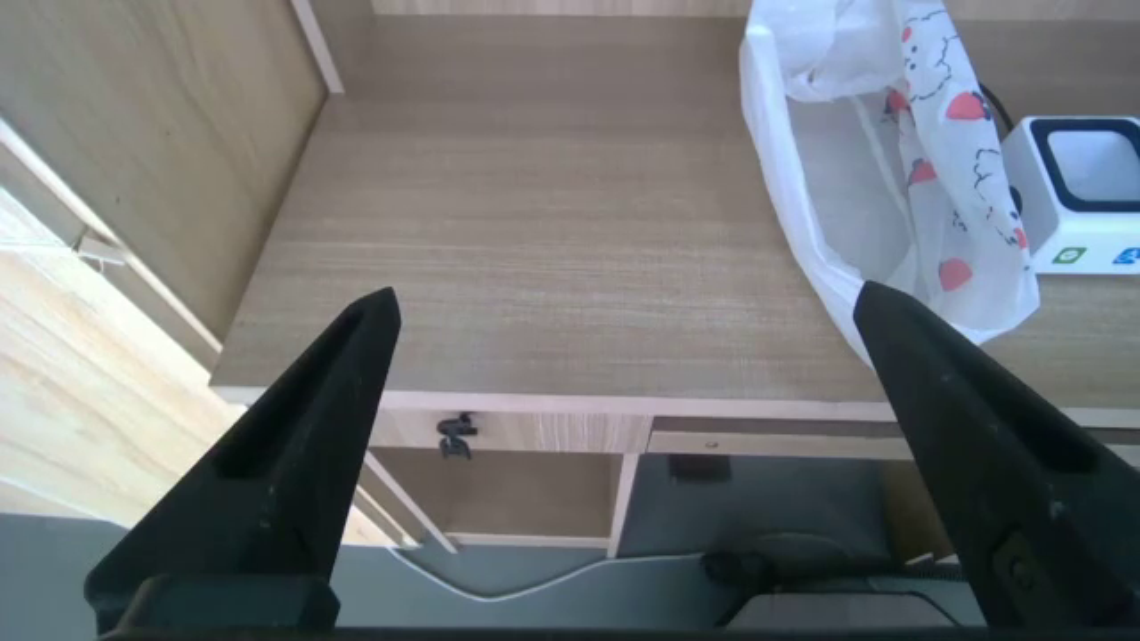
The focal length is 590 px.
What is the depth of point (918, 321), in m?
0.108
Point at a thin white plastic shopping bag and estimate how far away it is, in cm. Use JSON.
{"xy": [868, 118], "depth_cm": 56.5}
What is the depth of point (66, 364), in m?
0.471
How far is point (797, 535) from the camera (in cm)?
108.5
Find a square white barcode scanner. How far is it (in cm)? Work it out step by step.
Position in the image: (1071, 154)
Opposite edges: (1071, 118), (1071, 273)
Size in the image = 273 − 118 = 155 px
True size ≈ 12.5 cm
Depth = focal length × true size / size in the image = 590 × 12.5 / 155 = 47.6 cm
